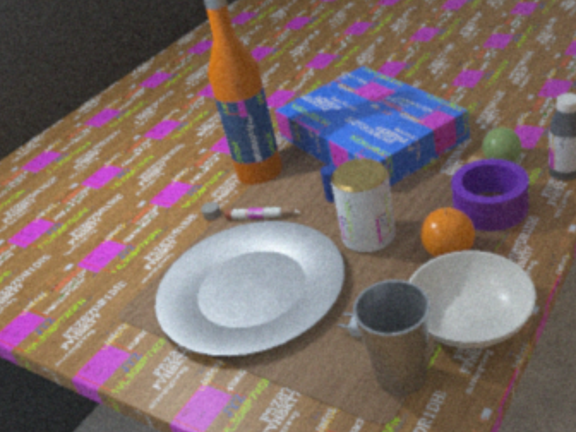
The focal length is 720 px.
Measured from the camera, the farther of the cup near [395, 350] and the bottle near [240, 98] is the bottle.
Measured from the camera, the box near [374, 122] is 112.9 centimeters away.
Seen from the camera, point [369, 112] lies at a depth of 115.7 centimeters.
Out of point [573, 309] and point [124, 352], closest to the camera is point [124, 352].
